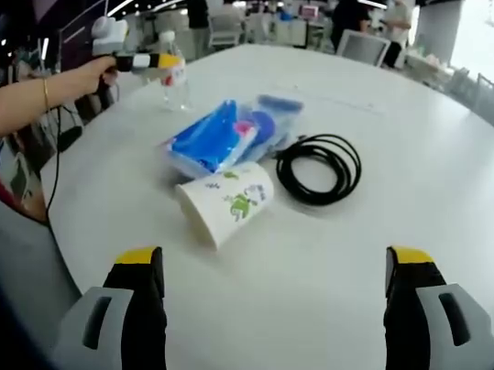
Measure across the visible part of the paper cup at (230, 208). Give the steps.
Real size: about 5.2 cm
Endpoints: (219, 173), (237, 229)
Size in the image = sqrt((237 - 219)^2 + (229 - 173)^2) = 59 px
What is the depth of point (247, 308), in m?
0.136
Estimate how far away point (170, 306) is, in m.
0.127
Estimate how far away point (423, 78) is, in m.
2.103
